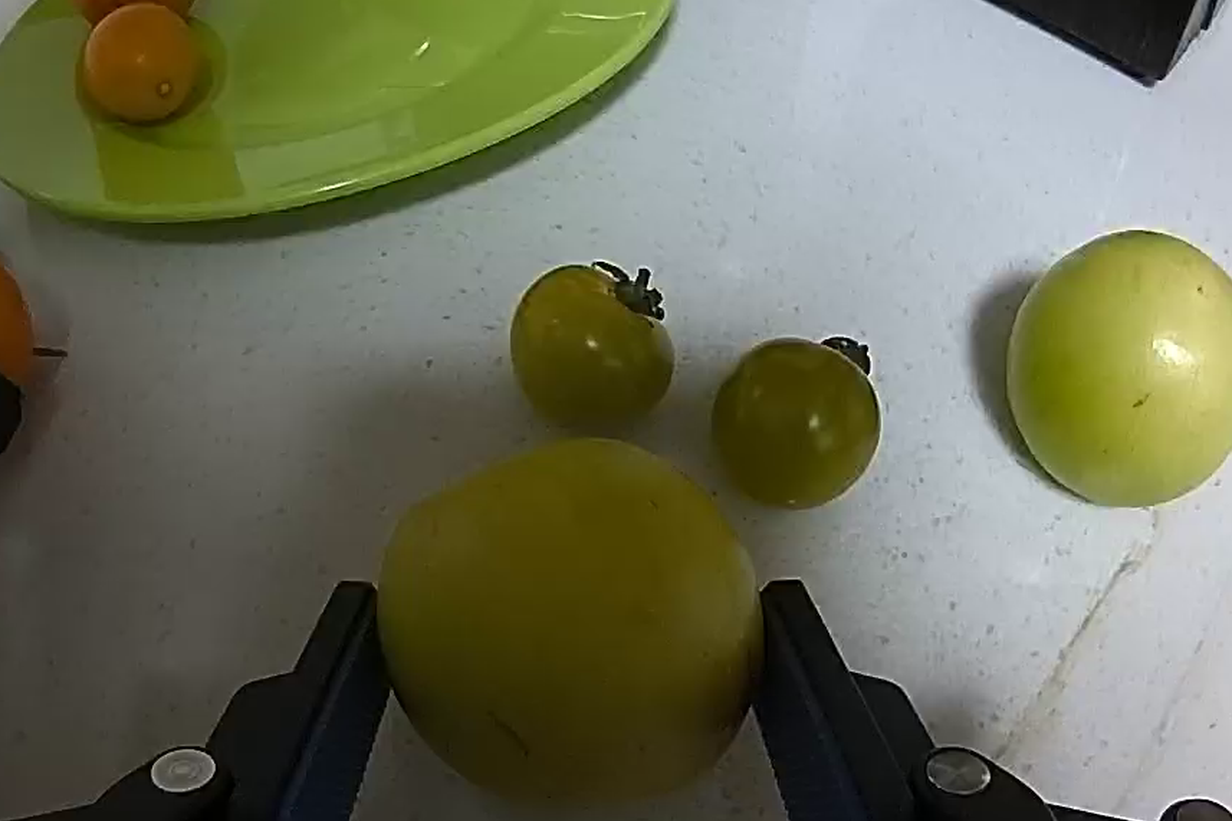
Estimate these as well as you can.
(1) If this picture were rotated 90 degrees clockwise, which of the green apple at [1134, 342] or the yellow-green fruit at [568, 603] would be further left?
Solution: the yellow-green fruit
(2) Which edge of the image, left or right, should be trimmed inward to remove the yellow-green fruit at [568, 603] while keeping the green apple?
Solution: left
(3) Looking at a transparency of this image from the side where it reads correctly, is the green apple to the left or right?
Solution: right
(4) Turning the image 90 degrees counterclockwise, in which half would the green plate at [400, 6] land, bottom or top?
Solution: bottom
